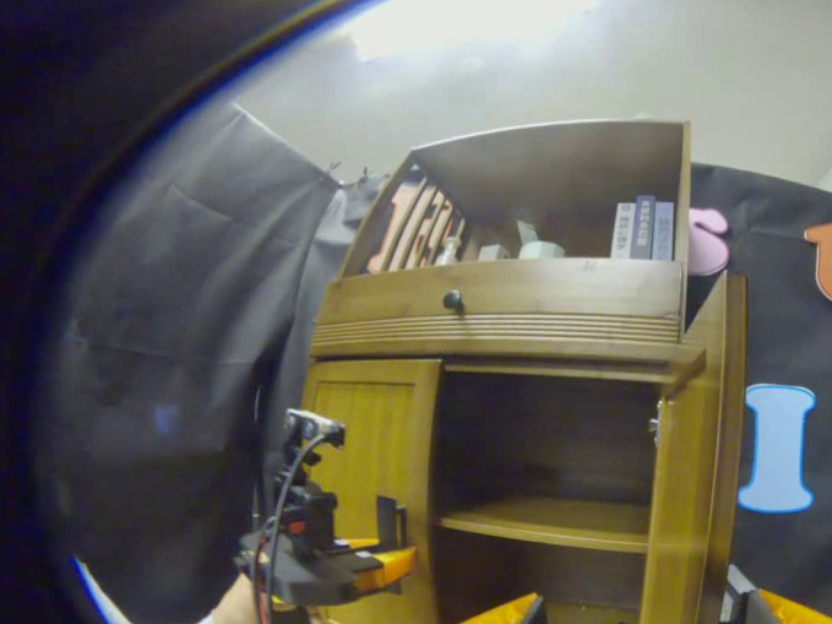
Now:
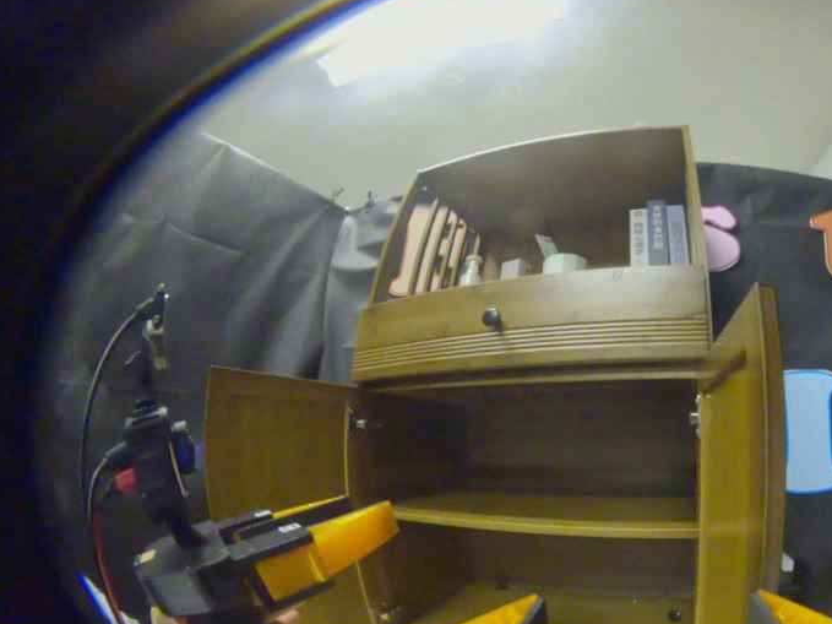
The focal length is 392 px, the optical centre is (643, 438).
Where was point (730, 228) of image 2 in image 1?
[721, 233]
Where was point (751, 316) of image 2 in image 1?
[716, 316]
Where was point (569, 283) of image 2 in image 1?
[538, 271]
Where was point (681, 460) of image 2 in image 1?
[643, 469]
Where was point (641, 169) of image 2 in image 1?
[636, 163]
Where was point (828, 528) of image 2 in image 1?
[790, 550]
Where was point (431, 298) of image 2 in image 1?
[399, 276]
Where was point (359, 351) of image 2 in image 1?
[320, 325]
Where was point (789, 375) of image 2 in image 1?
[761, 389]
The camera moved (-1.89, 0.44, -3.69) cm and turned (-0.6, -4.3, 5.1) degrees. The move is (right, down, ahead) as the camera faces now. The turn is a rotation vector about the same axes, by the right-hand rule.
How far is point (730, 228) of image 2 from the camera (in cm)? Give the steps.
Same point in image 1: (721, 233)
Lens distortion: too large to triangulate
Depth ≈ 89.4 cm
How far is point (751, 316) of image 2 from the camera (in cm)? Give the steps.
Same point in image 1: (716, 316)
Lens distortion: too large to triangulate
Depth ≈ 21.0 cm
